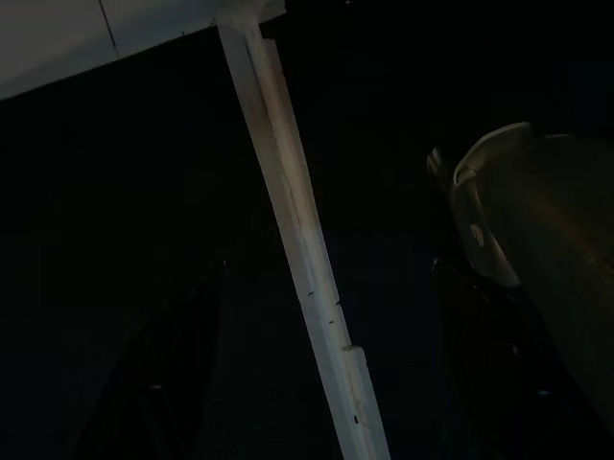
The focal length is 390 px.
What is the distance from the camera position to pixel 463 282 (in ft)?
0.305
